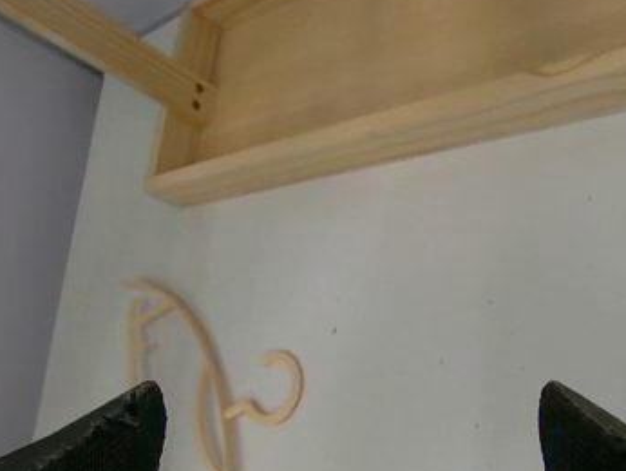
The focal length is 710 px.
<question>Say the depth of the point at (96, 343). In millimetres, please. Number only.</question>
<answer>828</answer>
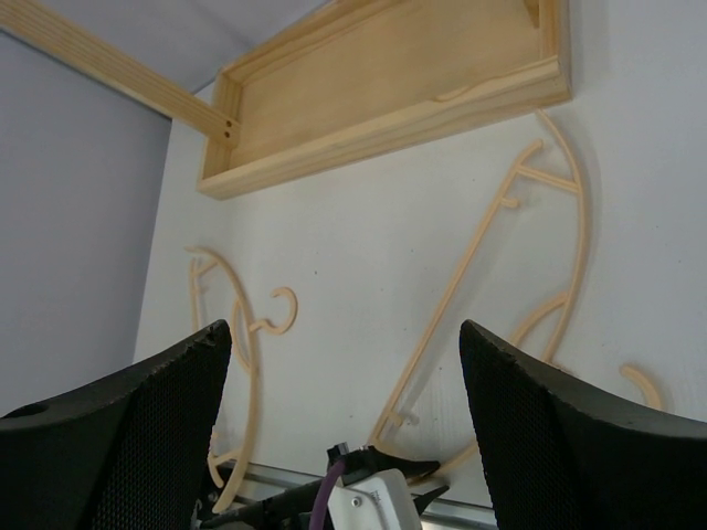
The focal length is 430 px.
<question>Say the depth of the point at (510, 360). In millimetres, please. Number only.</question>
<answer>105</answer>
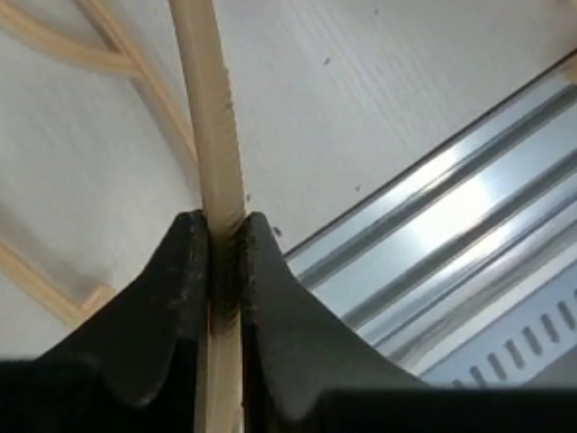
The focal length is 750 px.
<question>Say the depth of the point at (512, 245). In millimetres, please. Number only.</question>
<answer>383</answer>
